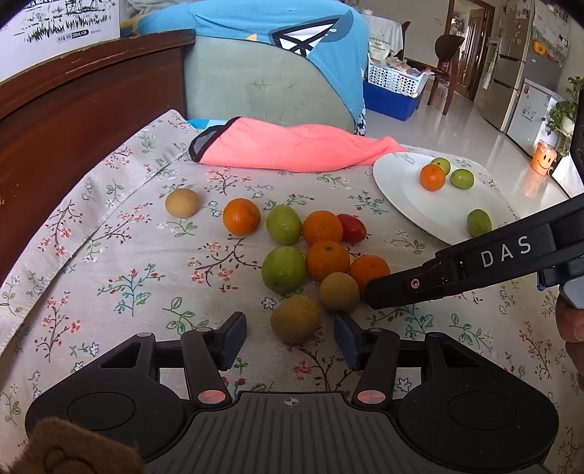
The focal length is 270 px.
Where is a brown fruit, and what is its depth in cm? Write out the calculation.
Pixel: (295, 318)
Edges: (273, 331), (319, 307)
Apparent size = √((319 − 273)² + (331 − 307)²) = 52 px
True size ≈ 3.1 cm
Depth = focal length × true size ÷ apparent size = 270 × 3.1 ÷ 52 = 16.1 cm
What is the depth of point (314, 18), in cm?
30.3
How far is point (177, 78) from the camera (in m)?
0.366
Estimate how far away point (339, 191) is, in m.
0.284
